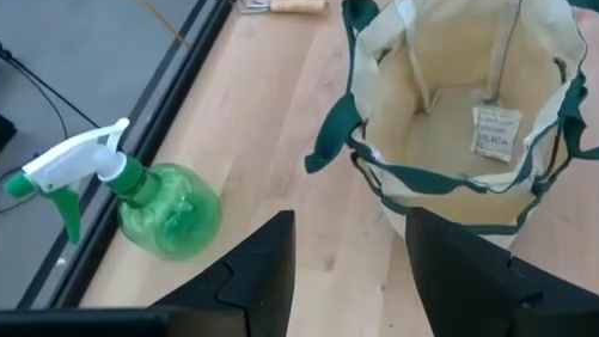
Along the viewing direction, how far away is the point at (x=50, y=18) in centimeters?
282.5 centimeters
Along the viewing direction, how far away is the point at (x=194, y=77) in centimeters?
54.0 centimeters
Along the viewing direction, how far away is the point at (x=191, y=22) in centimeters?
225.0 centimeters
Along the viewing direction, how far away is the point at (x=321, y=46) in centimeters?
49.9 centimeters
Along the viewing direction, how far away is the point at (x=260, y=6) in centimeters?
58.9 centimeters
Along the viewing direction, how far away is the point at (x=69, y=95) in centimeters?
219.9 centimeters
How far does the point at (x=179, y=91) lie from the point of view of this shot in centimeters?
52.0 centimeters
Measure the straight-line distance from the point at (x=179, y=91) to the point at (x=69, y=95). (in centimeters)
205.0 centimeters
